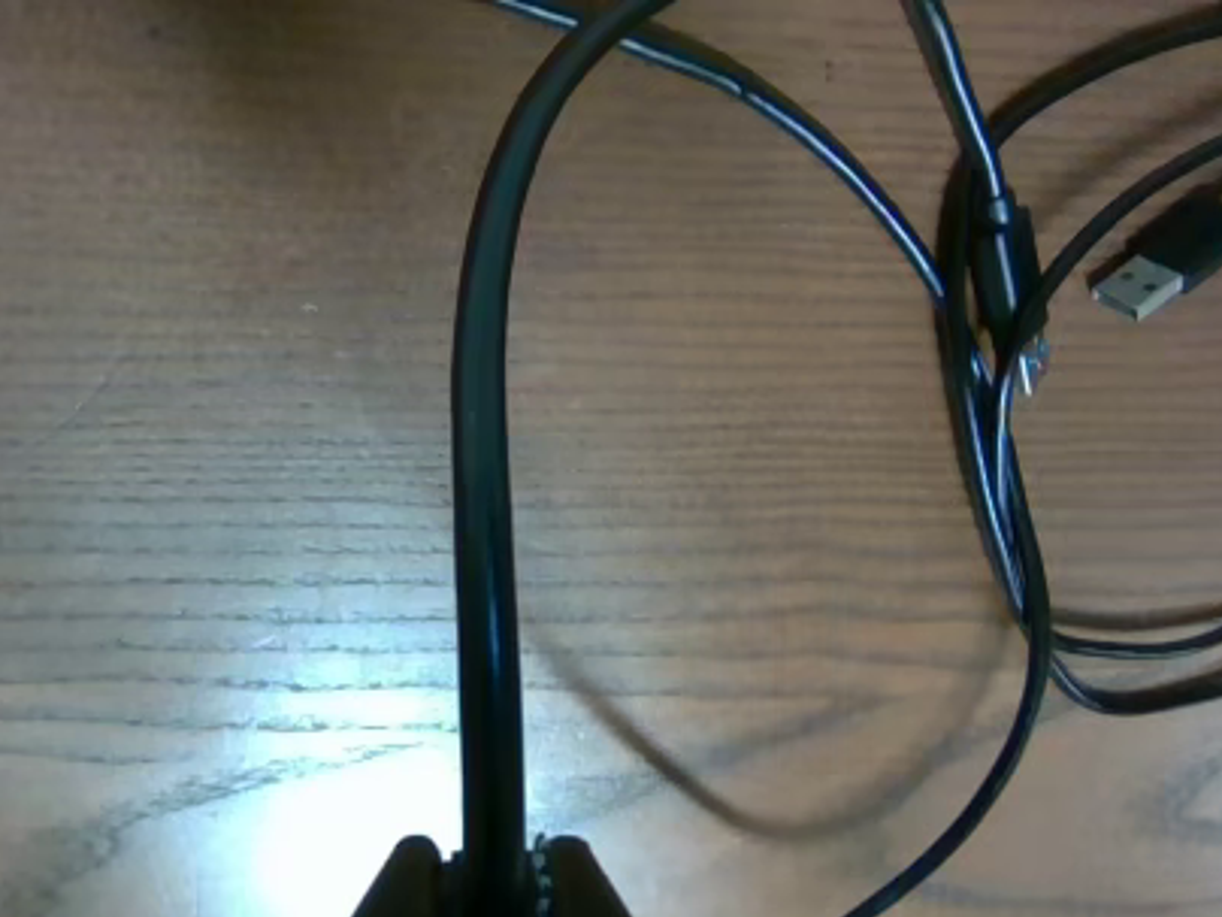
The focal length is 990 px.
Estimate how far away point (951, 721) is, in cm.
25.6
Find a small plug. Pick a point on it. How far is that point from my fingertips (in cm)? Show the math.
Where the fingertips would meet: pixel (485, 894), depth: about 9.5 cm
Small plug: pixel (1202, 231), depth: about 22.0 cm
Forward = object depth - fingertip depth = 22.0 - 9.5 = 12.5 cm
Right of the fingertips: about 16.1 cm
Down from the fingertips: about -10.5 cm
Distance = sqrt(forward^2 + right^2 + down^2) = sqrt(12.5^2 + 16.1^2 + (-10.5)^2) = 22.9 cm
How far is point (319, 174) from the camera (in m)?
0.188
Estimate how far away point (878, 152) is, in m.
0.208
